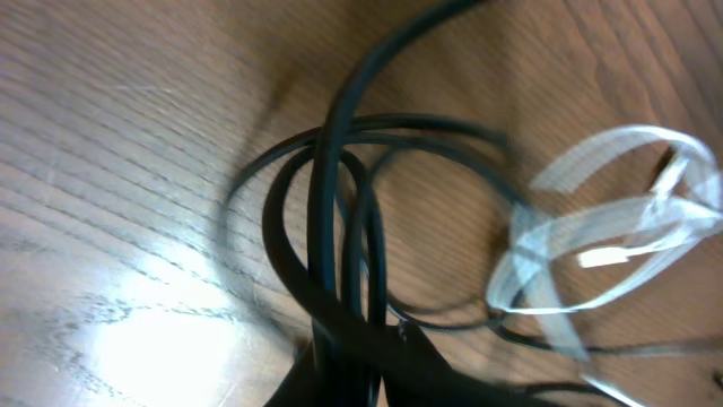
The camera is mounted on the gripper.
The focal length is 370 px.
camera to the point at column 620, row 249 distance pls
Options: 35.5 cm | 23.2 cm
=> 23.2 cm
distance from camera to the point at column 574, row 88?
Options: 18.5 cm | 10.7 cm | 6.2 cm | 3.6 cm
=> 18.5 cm
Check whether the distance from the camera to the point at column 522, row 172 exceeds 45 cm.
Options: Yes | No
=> No
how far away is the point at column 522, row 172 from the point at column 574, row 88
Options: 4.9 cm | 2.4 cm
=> 4.9 cm
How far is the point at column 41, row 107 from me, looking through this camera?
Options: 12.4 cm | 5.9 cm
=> 12.4 cm
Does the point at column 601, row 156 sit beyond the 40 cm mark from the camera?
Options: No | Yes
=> No
